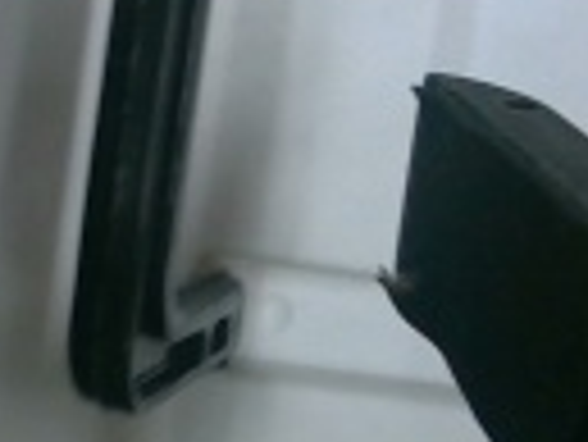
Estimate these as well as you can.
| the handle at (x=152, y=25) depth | 101mm |
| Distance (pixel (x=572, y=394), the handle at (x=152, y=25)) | 51mm |
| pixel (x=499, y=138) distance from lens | 94mm |
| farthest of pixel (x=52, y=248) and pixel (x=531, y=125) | pixel (x=52, y=248) |
